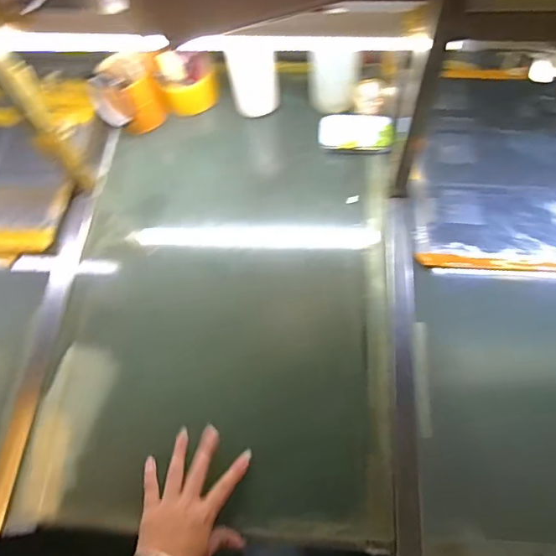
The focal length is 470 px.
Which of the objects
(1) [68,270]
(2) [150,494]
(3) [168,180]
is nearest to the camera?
(2) [150,494]

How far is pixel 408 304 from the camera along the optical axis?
2.209 ft

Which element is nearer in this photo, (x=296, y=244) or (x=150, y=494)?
(x=150, y=494)

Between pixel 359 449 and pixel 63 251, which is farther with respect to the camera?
pixel 63 251

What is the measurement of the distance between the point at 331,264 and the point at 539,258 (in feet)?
1.02

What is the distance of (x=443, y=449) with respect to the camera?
97.7 cm

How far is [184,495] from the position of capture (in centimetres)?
55.7

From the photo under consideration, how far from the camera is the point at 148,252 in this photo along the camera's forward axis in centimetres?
73.2

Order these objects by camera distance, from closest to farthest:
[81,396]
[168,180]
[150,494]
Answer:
[150,494] < [81,396] < [168,180]

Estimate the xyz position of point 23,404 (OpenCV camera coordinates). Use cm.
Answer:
(-33.4, 16.6, 63.9)

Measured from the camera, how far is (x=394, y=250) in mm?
705

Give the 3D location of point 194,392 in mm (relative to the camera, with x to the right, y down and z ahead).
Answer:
(-123, 167, 703)

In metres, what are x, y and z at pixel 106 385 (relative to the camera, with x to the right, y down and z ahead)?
(-0.241, 0.150, 0.675)

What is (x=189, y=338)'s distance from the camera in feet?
2.37

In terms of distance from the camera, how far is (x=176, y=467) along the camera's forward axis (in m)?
0.58

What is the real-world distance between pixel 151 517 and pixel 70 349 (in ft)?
0.86

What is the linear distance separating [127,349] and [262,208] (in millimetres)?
293

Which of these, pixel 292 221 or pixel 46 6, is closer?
pixel 46 6

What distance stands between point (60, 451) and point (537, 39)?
0.75 metres

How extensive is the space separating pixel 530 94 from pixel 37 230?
0.81 m

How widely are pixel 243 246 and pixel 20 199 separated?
1.221 feet

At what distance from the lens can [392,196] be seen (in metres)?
0.74

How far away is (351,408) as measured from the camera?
637 millimetres
